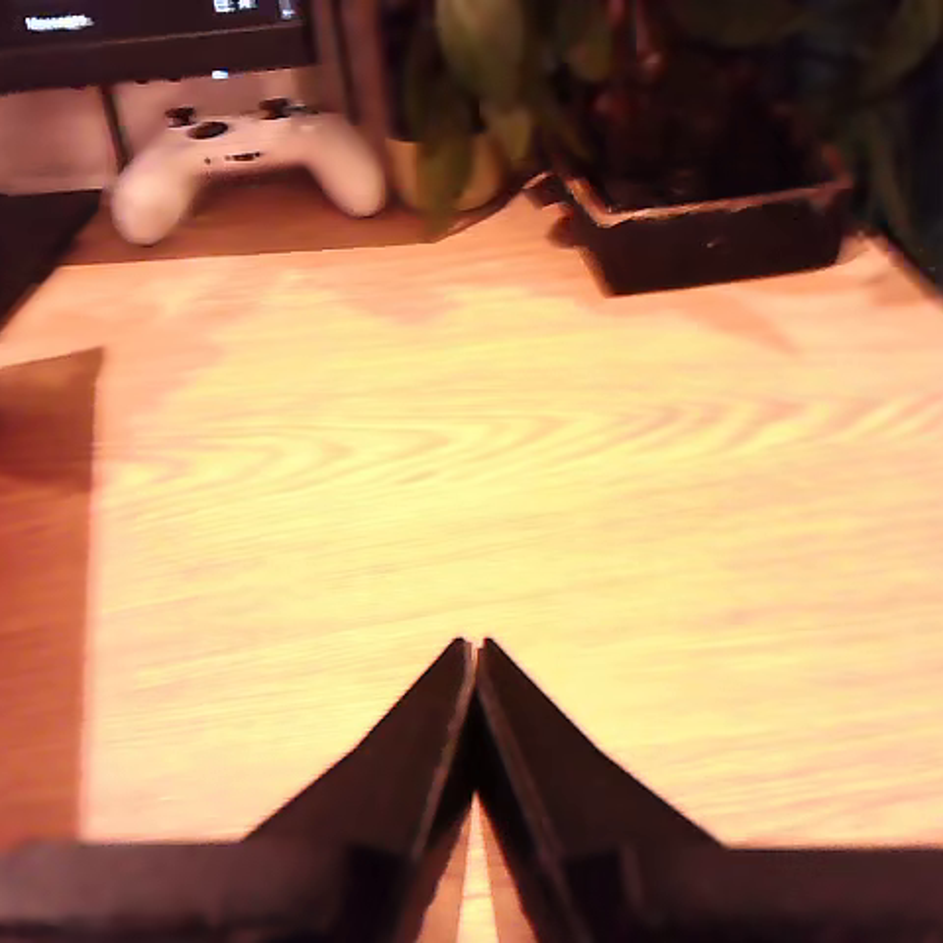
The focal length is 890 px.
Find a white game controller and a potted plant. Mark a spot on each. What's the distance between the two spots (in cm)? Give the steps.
White game controller: pixel (154, 191), depth ≈ 51.9 cm
Potted plant: pixel (704, 128), depth ≈ 45.9 cm
Difference in the image plane ≈ 30.2 cm
Depth difference = 51.9 - 45.9 = 6.0 cm
Total distance = sqrt(difference in the image plane^2 + depth difference^2) = sqrt(30.2^2 + 6.0^2) = 30.8 cm
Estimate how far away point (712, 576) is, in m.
0.288
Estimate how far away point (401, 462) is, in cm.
34.8
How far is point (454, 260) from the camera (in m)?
0.480
